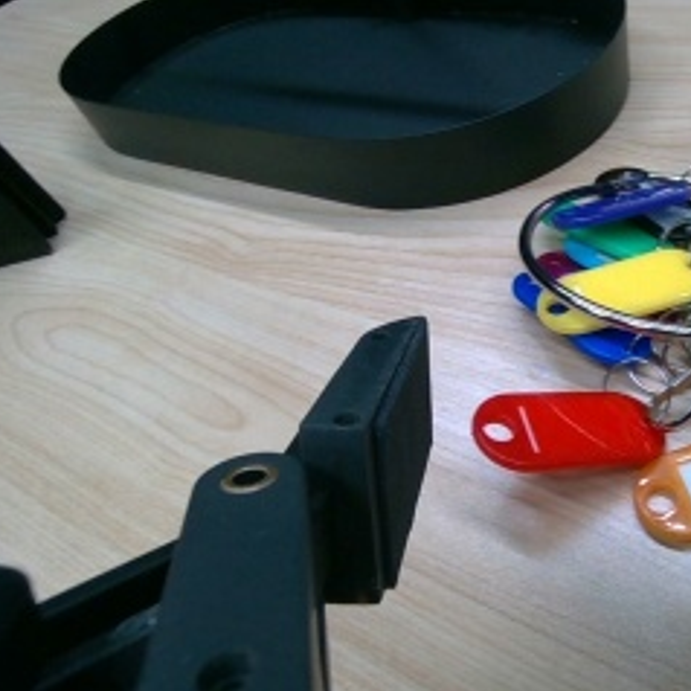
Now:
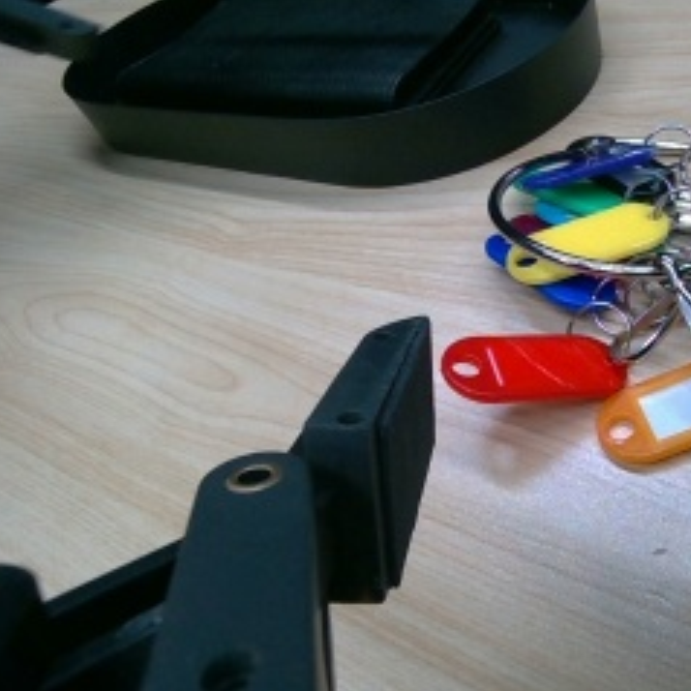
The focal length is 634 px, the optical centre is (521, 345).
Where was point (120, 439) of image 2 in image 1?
[115, 478]
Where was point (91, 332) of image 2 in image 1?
[85, 353]
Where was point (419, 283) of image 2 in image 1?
[439, 319]
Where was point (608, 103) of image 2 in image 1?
[637, 131]
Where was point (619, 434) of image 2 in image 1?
[659, 505]
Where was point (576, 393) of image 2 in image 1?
[613, 460]
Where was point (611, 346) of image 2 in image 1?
[649, 407]
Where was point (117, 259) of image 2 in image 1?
[114, 273]
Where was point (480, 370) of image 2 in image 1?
[514, 433]
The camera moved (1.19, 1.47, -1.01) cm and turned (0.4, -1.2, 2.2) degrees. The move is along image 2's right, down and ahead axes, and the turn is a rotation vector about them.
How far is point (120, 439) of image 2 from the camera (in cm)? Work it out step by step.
Match in image 1: (115, 478)
Lens distortion: small
Corrected for the turn = (115, 478) rotated by (-0.4, 1.2, -2.2) degrees = (138, 496)
Parallax in y = 496 - 439 = 57 px
Pixels from centre = 496 - 345 = 151 px
Depth = (focal length * move down - pixels from centre * move ahead) / parallax = (634 * 1.47 - 151 * (-1.01)) / 57 = (931.98 - (-152.51)) / 57 = 1084.49 / 57 = 19.0 cm
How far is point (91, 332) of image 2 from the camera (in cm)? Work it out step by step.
Match in image 1: (85, 353)
Lens distortion: small
Corrected for the turn = (85, 353) rotated by (-0.4, 1.2, -2.2) degrees = (105, 374)
Parallax in y = 374 - 332 = 42 px
Pixels from centre = 374 - 345 = 29 px
Depth = (focal length * move down - pixels from centre * move ahead) / parallax = (634 * 1.47 - 29 * (-1.01)) / 42 = (931.98 - (-29.29)) / 42 = 961.27 / 42 = 22.9 cm
